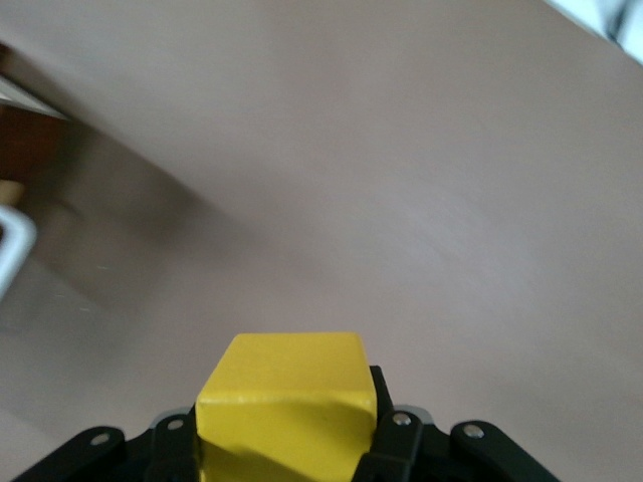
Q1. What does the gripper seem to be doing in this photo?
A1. It seems to be holding a yellow block between its black fingers.

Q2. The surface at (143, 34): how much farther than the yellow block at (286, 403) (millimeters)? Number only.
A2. 307

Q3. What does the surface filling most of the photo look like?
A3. It is a plain, smooth, greyish-beige surface.

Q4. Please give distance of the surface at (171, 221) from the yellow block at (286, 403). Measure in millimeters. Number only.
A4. 375

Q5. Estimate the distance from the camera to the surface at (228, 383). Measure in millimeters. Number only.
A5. 115

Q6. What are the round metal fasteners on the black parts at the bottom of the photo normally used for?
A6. Holding parts together

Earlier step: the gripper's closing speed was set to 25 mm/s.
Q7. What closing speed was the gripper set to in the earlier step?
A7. The gripper's closing speed was set to 25 mm/s.

